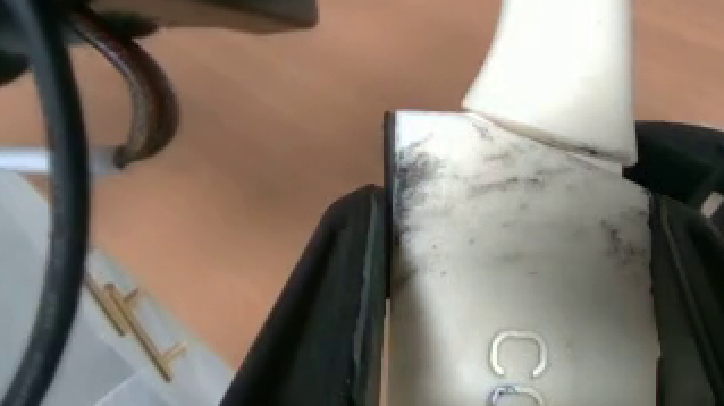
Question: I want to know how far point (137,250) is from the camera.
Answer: about 61.3 cm

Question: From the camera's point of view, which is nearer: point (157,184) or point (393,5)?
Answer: point (157,184)

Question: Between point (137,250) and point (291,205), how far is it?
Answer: about 12.5 cm

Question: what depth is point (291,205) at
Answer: about 62.4 cm

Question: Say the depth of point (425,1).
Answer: about 82.3 cm

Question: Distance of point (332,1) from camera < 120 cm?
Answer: yes

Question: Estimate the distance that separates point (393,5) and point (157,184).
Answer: about 33.0 cm

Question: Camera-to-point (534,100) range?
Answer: about 13.7 cm

